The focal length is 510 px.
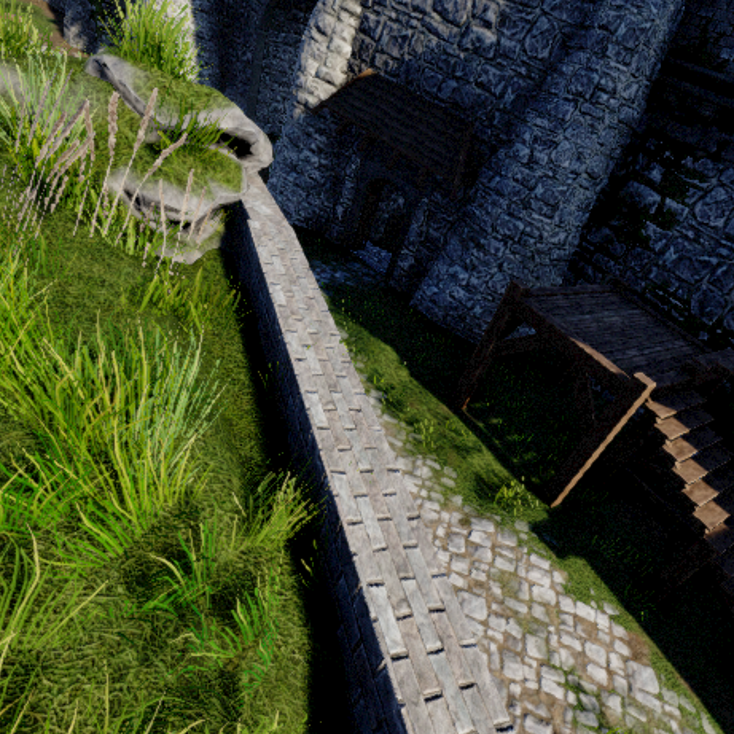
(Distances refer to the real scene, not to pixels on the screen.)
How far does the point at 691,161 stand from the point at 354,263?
9.83m

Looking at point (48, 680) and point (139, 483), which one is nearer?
point (48, 680)

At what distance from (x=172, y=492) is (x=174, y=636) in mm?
722

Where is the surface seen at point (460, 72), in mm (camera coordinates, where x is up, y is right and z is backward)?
(7757, 2502, -14035)

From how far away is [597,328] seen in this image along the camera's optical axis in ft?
33.0

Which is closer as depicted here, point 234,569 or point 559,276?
point 234,569

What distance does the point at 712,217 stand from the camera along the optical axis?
1193cm

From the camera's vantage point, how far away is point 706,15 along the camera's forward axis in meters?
11.3

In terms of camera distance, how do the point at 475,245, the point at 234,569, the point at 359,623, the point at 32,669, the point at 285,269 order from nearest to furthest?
1. the point at 32,669
2. the point at 359,623
3. the point at 234,569
4. the point at 285,269
5. the point at 475,245

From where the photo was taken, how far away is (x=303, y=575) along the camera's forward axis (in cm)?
298

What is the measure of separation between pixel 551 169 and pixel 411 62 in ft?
18.7

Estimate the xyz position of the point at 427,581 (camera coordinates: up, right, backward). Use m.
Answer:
(-1.15, 0.32, -2.64)

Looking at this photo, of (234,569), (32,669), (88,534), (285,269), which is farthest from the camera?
(285,269)

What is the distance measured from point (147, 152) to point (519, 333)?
36.8 ft

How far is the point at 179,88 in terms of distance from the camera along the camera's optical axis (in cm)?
575

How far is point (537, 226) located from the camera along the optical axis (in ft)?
42.1

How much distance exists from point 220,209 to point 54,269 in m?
2.55

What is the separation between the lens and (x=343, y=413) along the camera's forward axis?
3546 mm

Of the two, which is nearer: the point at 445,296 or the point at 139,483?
the point at 139,483

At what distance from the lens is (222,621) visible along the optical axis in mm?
2462

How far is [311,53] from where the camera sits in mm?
16940

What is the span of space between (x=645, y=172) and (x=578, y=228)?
2022 millimetres

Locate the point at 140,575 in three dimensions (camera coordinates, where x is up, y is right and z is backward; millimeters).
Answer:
(-988, -1064, -2356)
